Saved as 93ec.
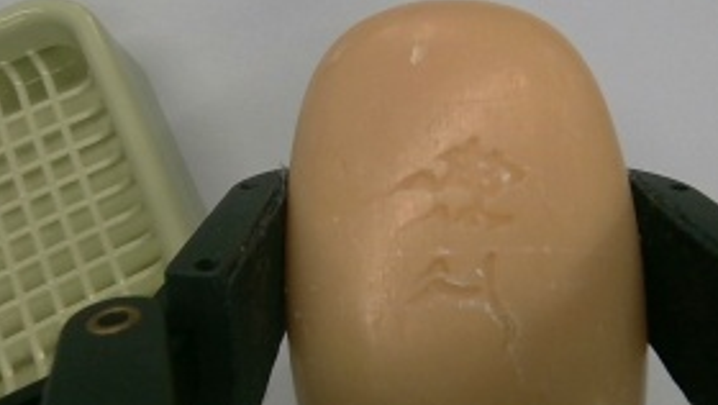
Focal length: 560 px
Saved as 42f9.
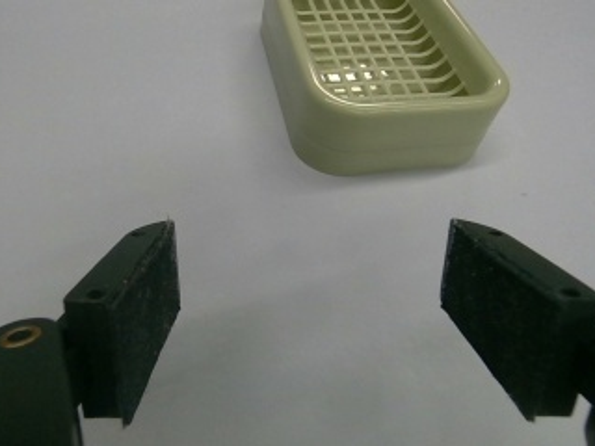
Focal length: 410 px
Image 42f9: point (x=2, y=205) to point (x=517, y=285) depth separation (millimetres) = 66
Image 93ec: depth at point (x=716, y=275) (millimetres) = 68
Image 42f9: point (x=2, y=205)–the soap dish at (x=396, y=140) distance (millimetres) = 151
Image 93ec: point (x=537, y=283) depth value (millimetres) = 74
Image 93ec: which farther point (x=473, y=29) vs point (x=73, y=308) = point (x=73, y=308)
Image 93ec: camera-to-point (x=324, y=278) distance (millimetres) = 79
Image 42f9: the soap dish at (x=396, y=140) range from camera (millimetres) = 157
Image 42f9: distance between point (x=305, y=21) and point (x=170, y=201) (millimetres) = 118
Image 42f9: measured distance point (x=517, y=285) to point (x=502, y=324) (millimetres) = 10
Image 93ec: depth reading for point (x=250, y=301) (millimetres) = 75
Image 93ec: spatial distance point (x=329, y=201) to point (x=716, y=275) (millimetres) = 52
